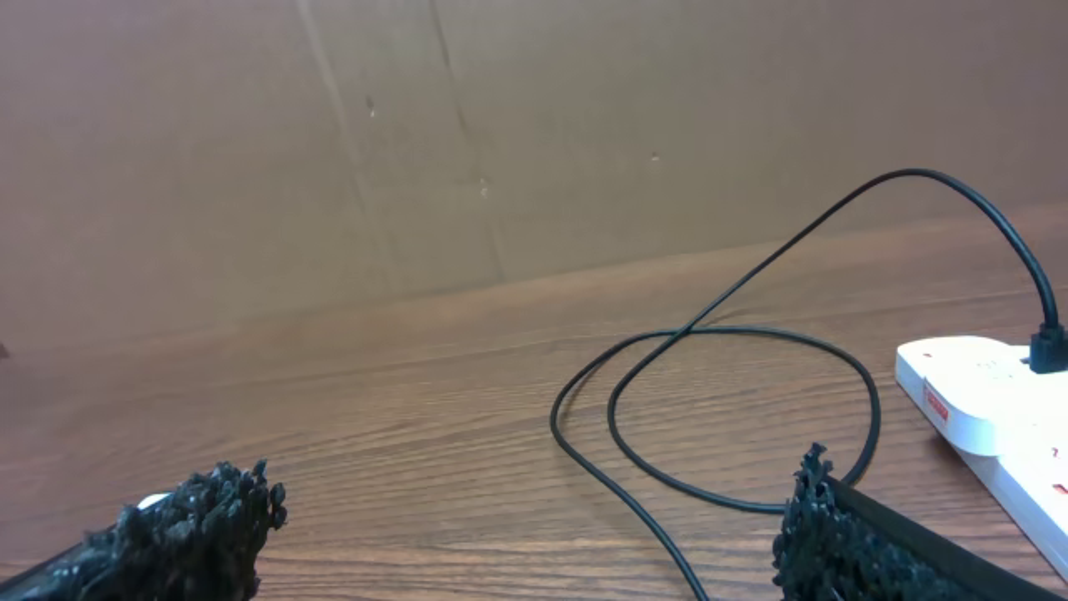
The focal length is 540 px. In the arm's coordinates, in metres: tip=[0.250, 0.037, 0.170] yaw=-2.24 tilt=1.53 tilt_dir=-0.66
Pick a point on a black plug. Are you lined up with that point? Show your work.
Black plug: at (1047, 361)
Going straight down, the gripper lands: below the picture
Gap right in the picture ≈ 0.223 m
Gap up in the picture ≈ 0.148 m
Picture right, in the arm's axes = (cos(yaw), sin(yaw)) = (cos(-2.24), sin(-2.24)) = (-0.620, -0.784)
Picture up, in the arm's axes = (-sin(yaw), cos(yaw)) = (0.784, -0.620)
Move = gap right * picture right + gap up * picture up = 0.223 * (-0.620, -0.784) + 0.148 * (0.784, -0.620) = (-0.022, -0.267) m
Goal = tip + move = (0.250, 0.037) + (-0.022, -0.267) = (0.228, -0.230) m
Distance to move = sqrt((-0.022)^2 + (-0.267)^2) = 0.268 m
Lined up (within 0.02 m)? 0.268 >= 0.02, so no
